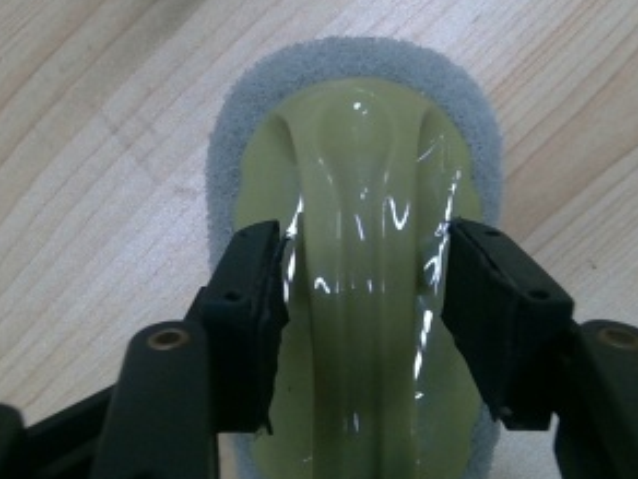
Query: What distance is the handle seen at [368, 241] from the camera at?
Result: 9.7 cm.
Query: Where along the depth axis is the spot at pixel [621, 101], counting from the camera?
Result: 14.0 cm.
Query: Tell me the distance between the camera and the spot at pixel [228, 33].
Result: 15.0 cm.
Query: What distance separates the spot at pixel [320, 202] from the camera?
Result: 9.7 cm.
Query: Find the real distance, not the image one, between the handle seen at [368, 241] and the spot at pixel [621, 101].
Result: 10.0 cm.
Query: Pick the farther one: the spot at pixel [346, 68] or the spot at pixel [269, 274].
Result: The spot at pixel [346, 68].
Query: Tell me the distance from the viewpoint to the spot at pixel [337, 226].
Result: 9.6 cm.
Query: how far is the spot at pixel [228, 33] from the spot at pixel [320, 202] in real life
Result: 8.4 cm.
